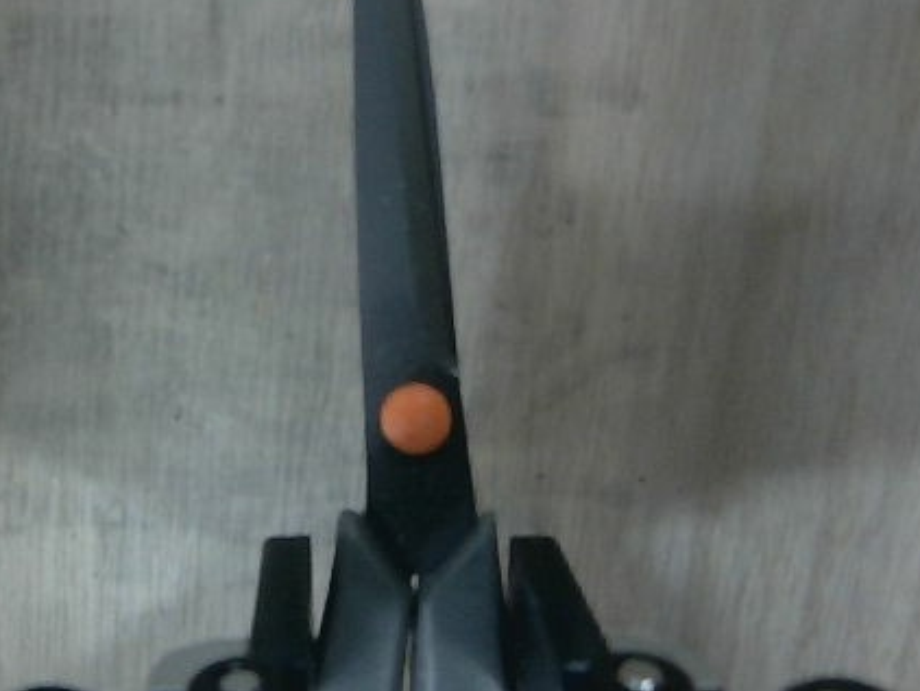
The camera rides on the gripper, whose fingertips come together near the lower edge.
1. What is the lateral distance, with direction, from the gripper tips to the scissors at column 452, row 657? Use mm.
5 to the right
